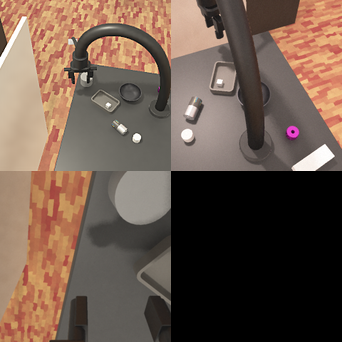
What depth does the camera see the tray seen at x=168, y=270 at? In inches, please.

10.2

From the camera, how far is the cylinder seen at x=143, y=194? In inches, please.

6.3

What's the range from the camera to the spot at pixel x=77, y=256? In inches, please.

9.5

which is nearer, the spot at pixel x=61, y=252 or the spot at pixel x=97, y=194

spot at pixel x=97, y=194

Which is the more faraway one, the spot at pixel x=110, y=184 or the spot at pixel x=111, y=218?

spot at pixel x=111, y=218

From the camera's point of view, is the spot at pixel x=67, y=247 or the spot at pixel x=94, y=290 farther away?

spot at pixel x=67, y=247

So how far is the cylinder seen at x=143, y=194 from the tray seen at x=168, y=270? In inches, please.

5.6

